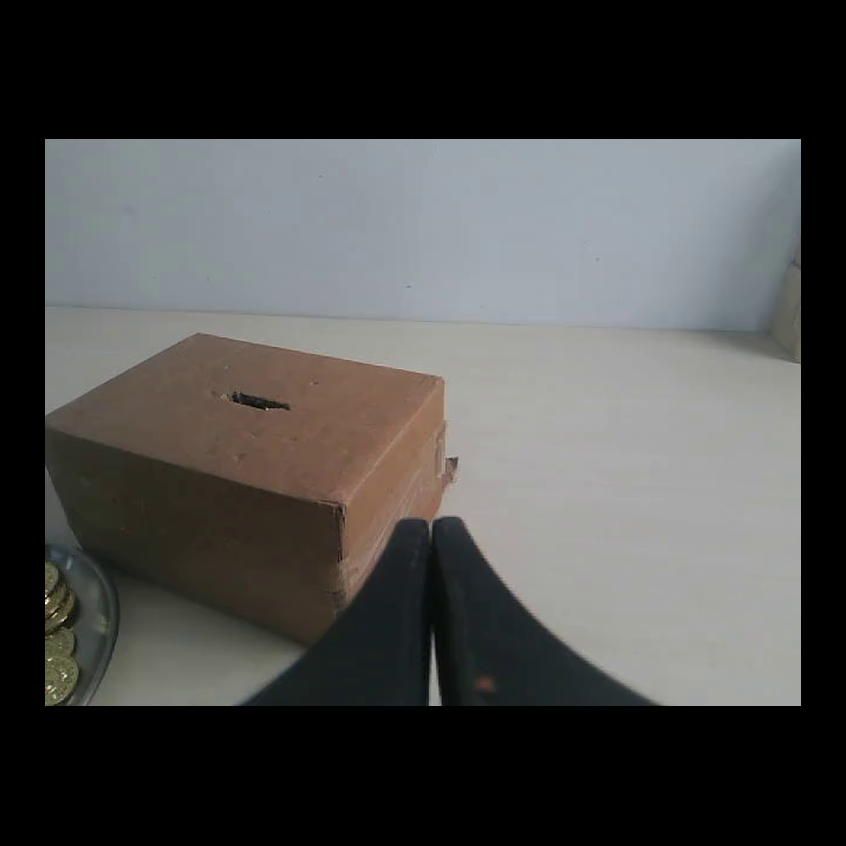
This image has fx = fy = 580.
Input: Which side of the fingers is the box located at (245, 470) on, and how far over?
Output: 86 mm to the left
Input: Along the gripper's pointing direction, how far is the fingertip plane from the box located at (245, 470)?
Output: 157 mm
